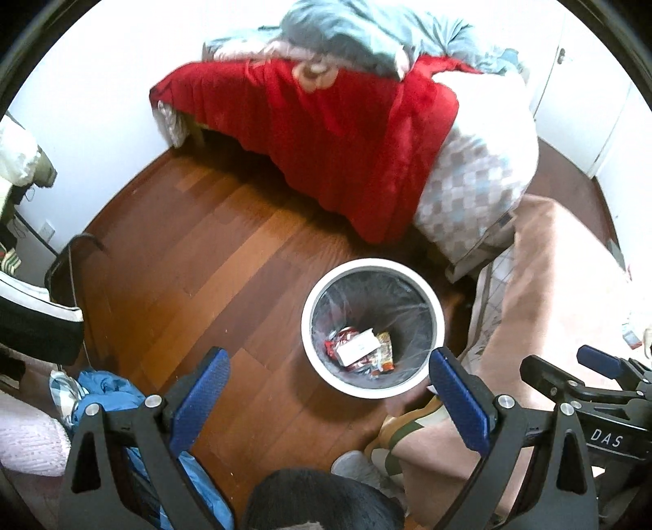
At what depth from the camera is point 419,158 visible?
476 mm

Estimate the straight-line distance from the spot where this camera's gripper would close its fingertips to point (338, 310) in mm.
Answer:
434

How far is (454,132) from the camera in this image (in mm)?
406

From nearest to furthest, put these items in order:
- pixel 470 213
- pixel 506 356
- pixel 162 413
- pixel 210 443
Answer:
pixel 162 413, pixel 506 356, pixel 470 213, pixel 210 443

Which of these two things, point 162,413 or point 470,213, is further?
point 470,213

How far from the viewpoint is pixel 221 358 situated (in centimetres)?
10.1

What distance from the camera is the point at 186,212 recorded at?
91.5 cm

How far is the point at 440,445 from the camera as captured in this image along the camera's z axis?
24.0cm

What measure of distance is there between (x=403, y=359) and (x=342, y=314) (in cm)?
18.0

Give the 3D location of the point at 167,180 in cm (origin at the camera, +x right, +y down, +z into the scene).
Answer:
(-83.7, -49.9, 103.2)

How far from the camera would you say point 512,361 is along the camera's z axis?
10.44 inches

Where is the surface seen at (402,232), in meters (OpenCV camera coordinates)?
(0.205, -0.124, 0.670)

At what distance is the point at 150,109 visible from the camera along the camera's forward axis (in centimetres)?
83.0

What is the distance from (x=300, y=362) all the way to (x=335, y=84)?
0.724 meters

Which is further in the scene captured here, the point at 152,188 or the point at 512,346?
the point at 152,188

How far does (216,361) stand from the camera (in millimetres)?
97

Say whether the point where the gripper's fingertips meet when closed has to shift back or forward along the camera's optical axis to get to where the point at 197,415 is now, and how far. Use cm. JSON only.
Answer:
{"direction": "back", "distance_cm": 5.7}

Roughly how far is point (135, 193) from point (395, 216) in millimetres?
1325

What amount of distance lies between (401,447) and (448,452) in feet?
0.218

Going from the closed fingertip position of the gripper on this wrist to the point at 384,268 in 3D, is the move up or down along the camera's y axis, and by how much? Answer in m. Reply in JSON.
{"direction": "up", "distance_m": 0.050}

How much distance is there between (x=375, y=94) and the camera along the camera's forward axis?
0.437 meters

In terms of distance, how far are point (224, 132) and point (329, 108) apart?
1.763 feet

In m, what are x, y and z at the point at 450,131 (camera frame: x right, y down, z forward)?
(0.252, -0.300, 0.409)

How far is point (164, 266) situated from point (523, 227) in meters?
1.122

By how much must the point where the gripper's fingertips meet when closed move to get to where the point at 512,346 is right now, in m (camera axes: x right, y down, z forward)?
(0.270, 0.068, 0.155)

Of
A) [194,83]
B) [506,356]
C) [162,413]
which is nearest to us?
[162,413]
